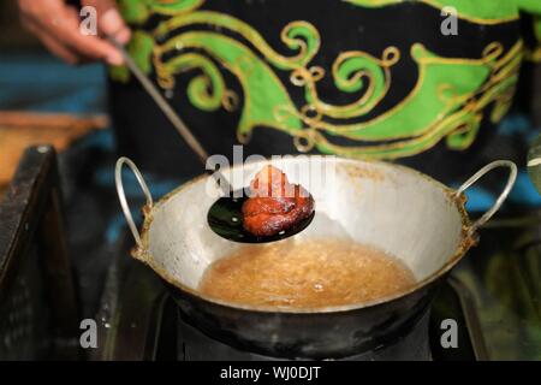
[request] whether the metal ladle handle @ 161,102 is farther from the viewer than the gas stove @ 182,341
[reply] yes
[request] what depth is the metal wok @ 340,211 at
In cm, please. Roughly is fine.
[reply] Roughly 109 cm.
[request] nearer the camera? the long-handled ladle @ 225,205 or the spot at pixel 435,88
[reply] The long-handled ladle @ 225,205.
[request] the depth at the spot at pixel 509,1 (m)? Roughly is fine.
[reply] Somewhere near 1.17 m.
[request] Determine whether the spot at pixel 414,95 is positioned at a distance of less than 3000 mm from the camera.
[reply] yes
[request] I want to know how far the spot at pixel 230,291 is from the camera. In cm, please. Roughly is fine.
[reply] Around 100 cm.
